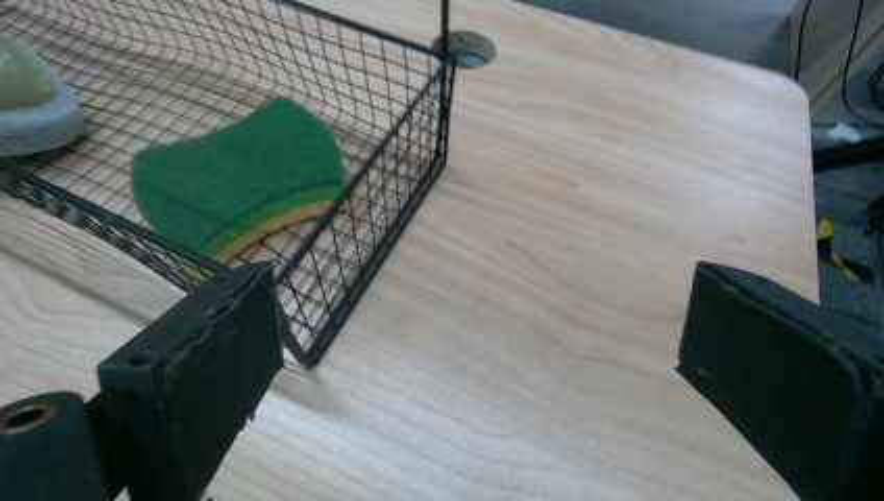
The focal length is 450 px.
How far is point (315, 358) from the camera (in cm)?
20.3
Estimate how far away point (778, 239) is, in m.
0.26
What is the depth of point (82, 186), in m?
0.25
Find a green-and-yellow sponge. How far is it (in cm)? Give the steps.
Pixel: (242, 184)
Edge pixels: (147, 220), (337, 146)
Apparent size = √((337 - 147)² + (220 - 146)²) = 204 px
Physical size ≈ 9.6 cm
Depth = focal length × physical size / apparent size = 450 × 9.6 / 204 = 21.2 cm
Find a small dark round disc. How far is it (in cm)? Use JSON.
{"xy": [465, 44], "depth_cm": 34.7}
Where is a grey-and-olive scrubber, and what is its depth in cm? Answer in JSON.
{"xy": [26, 97], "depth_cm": 23.9}
